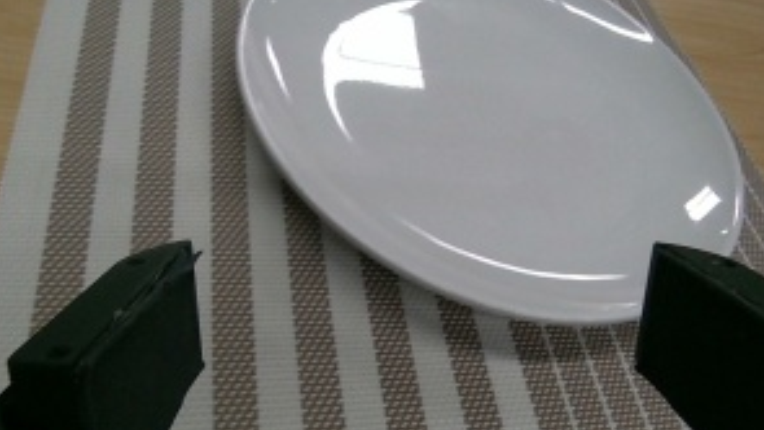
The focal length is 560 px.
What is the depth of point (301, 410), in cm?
14.8
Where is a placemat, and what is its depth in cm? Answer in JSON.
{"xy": [402, 420], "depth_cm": 15.3}
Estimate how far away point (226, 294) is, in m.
0.161
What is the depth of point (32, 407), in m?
0.063
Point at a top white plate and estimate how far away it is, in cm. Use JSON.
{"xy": [493, 130], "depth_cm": 22.7}
